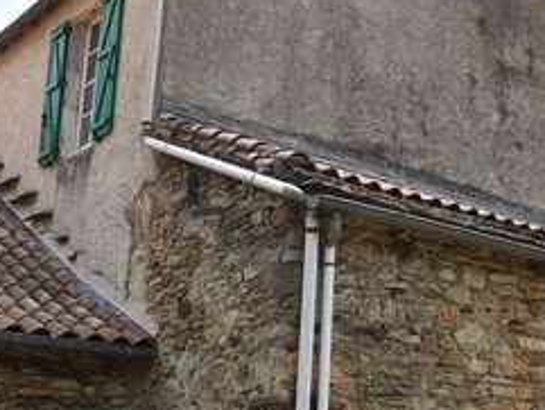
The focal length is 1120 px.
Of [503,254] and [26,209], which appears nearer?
[503,254]

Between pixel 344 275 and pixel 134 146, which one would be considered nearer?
pixel 344 275

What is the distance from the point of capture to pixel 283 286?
8.40 meters

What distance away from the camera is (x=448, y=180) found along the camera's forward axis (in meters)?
12.5

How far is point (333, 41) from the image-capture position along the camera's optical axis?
470 inches

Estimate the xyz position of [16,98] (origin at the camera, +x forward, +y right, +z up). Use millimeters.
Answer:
(13716, -3072, 1277)

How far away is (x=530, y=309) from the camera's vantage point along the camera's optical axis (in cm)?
955

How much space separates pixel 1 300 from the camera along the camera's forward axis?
32.7ft

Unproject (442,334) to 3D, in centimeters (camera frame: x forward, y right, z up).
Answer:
(893, 137, -104)

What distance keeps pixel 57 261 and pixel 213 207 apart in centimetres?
277

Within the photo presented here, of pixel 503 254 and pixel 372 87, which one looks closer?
pixel 503 254

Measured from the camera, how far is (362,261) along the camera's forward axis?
8.62 meters

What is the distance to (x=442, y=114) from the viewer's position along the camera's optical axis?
12.7 metres

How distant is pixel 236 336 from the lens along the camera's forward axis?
8.81 m

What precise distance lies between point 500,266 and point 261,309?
2.22 meters

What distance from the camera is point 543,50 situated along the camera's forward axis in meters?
13.9

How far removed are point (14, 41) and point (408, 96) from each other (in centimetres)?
500

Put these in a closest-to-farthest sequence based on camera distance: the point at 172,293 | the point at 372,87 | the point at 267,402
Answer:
the point at 267,402 < the point at 172,293 < the point at 372,87

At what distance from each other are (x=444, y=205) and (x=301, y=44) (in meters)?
3.37

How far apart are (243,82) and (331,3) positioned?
1.54m

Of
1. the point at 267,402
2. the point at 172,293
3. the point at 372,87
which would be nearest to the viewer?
the point at 267,402

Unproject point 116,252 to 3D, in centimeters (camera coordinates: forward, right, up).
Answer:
(1085, -150, -46)

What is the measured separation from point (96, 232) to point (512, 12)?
5.91 m
